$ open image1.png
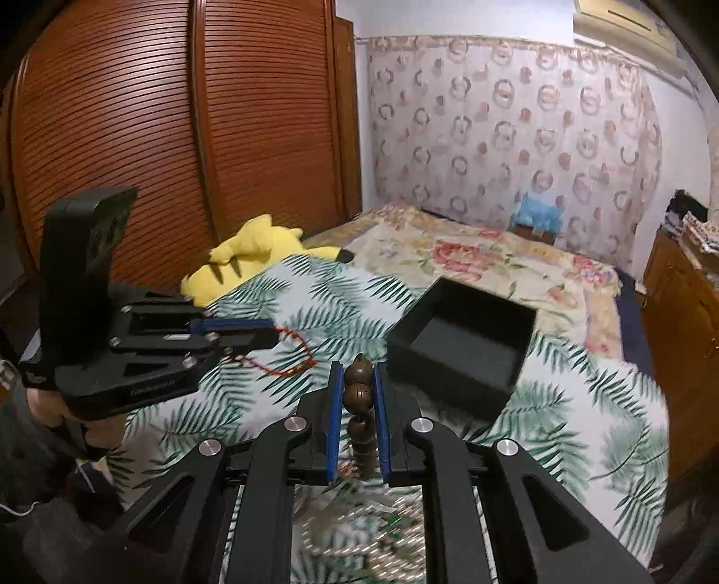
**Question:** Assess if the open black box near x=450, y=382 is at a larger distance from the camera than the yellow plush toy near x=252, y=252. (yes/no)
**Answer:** no

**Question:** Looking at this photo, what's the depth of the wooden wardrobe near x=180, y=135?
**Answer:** Looks like 67.0 cm.

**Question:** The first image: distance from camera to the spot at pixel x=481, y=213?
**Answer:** The camera is 188.5 cm from the spot at pixel x=481, y=213.

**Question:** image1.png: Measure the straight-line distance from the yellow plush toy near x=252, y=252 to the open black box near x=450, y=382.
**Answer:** Somewhere around 66.2 cm.

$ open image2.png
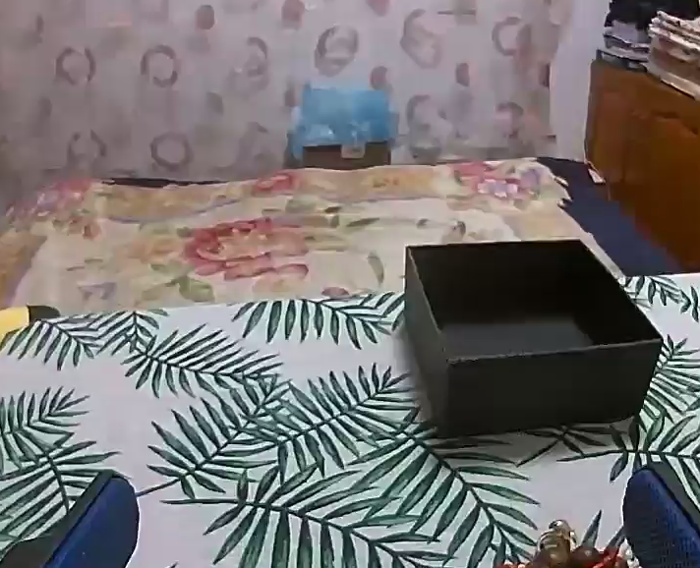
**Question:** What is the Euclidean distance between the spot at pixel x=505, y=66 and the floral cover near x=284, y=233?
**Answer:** approx 129.2 cm

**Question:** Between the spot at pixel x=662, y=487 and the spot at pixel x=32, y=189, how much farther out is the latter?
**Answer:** About 200.4 cm.

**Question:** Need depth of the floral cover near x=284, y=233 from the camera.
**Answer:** That's 126.1 cm.

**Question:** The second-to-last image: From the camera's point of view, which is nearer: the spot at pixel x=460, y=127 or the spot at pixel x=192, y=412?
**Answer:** The spot at pixel x=192, y=412, I think.

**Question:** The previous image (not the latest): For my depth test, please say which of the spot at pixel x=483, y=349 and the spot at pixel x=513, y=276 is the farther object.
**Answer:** It would be the spot at pixel x=513, y=276.

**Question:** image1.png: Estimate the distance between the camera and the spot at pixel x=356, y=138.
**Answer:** 206.0 cm.

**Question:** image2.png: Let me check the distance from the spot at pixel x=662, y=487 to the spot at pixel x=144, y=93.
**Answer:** Looks like 218.8 cm.

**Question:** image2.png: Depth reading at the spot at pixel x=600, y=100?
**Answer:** Approximately 213.7 cm.

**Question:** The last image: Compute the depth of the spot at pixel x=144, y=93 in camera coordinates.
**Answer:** Maybe 200.2 cm.

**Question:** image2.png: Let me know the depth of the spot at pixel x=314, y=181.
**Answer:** Roughly 149.5 cm.

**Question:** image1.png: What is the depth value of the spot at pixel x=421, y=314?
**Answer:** 31.1 cm from the camera.

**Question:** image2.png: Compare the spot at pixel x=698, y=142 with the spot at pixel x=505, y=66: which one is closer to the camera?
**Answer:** The spot at pixel x=698, y=142 sits closer.

